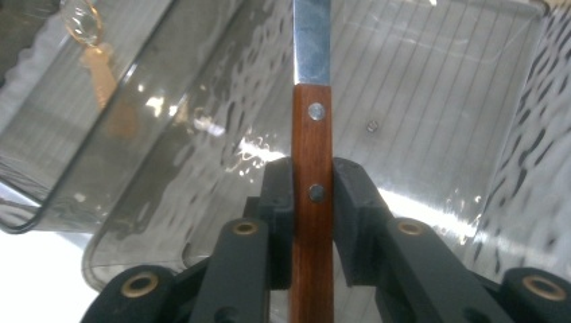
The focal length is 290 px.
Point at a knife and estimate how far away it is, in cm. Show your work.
Location: (311, 271)
Edges: (294, 161), (331, 161)
Apparent size = 331 − 294 = 37 px
Actual size ≈ 1.1 cm
Distance from the camera = focal length × actual size ÷ apparent size = 290 × 1.1 ÷ 37 = 8.6 cm
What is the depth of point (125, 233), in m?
0.122
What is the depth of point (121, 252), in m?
0.122
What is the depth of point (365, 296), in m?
0.161
